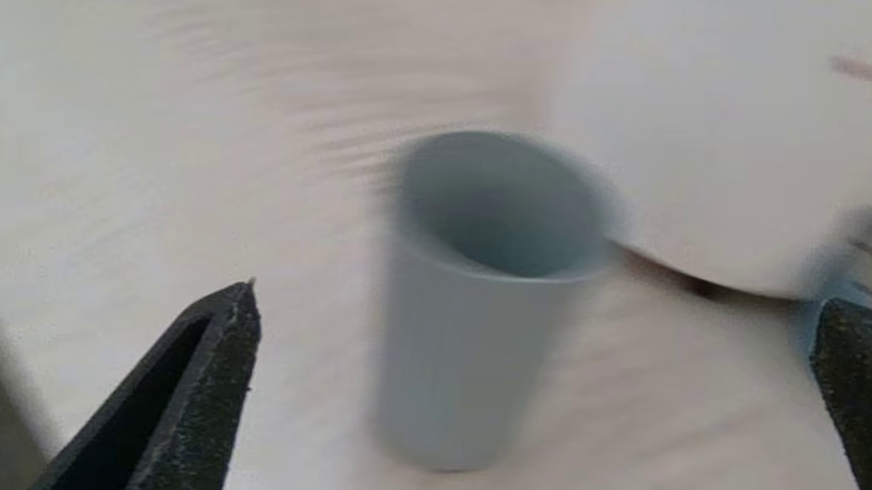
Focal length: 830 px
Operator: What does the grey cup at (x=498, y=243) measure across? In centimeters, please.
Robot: 6.0 centimeters
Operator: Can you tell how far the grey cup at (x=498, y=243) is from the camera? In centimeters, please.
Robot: 31.7 centimeters
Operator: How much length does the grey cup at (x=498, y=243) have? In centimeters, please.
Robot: 12.7 centimeters
